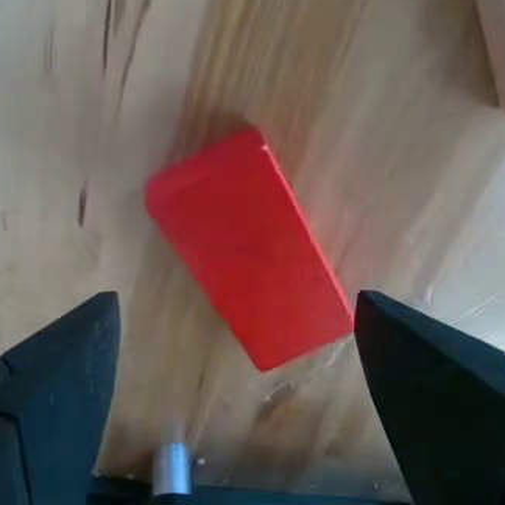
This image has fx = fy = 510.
Q1. How much should the claw move across and up or down to aim at the red block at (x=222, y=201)?
A1. 0.004 meters to the left, then 0.021 meters up

Q2. What advance is still needed to bring the fingertips level with the red block?
A2. 0.014 meters

